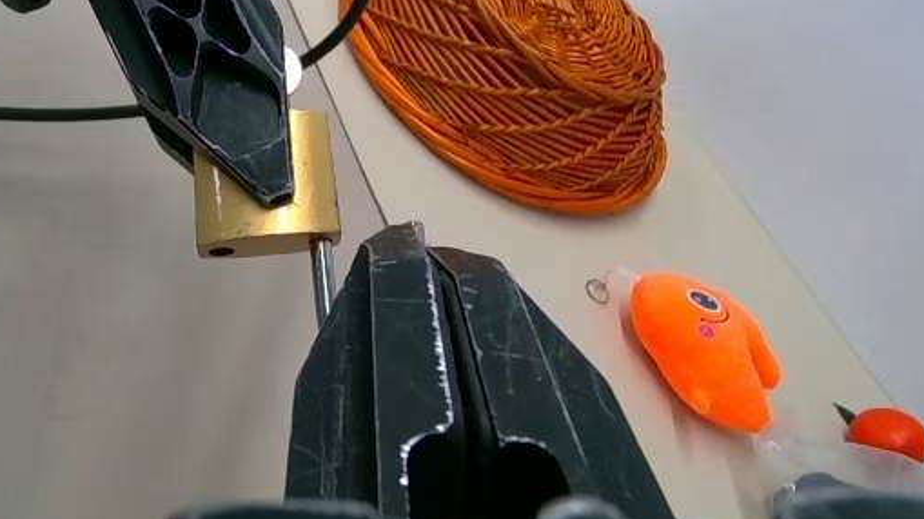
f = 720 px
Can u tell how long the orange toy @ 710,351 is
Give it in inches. 4.0 inches
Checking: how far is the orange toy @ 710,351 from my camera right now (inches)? 15.6 inches
